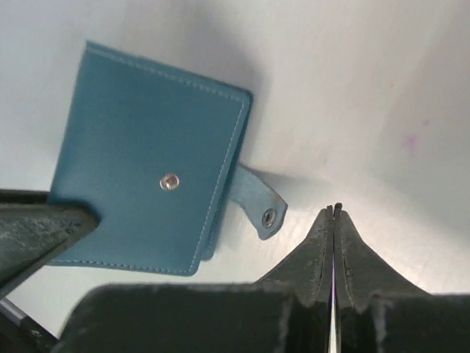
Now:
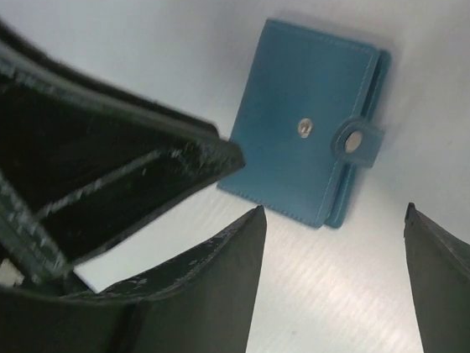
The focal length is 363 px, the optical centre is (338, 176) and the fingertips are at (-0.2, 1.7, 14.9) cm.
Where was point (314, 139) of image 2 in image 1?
[183, 193]
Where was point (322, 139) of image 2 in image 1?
[194, 192]
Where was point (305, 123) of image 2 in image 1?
[169, 179]
